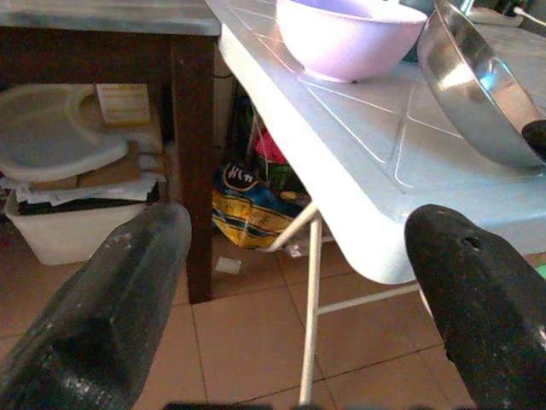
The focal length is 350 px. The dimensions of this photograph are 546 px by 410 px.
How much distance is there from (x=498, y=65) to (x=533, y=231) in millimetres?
154

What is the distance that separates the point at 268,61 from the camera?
0.356 metres

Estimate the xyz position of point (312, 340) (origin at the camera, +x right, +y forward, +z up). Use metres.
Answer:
(0.076, 0.747, -0.294)

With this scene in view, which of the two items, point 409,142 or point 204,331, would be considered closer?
point 409,142

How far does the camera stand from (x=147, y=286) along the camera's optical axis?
0.223ft

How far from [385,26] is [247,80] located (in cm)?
16.1

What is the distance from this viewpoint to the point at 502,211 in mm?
200

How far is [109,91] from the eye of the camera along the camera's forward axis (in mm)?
878

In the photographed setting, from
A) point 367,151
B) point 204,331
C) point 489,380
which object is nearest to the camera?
point 489,380

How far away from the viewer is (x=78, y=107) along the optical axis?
95.2 centimetres

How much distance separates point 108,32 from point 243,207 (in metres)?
0.528

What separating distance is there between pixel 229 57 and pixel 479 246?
432 millimetres

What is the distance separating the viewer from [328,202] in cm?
23.2

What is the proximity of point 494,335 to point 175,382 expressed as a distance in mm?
812

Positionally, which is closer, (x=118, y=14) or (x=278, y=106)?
(x=278, y=106)

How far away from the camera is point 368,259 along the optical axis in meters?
0.198

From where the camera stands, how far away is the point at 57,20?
1.312 ft

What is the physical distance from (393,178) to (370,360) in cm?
74.7

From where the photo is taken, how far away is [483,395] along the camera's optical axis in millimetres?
64

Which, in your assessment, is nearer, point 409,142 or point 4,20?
point 409,142

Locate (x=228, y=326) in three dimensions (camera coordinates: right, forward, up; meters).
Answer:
(-0.121, 0.845, -0.299)

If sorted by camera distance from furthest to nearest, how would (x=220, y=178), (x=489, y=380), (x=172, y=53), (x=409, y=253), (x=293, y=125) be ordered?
(x=220, y=178) → (x=172, y=53) → (x=293, y=125) → (x=409, y=253) → (x=489, y=380)

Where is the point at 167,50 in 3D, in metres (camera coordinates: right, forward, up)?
(-0.153, 0.477, 0.214)
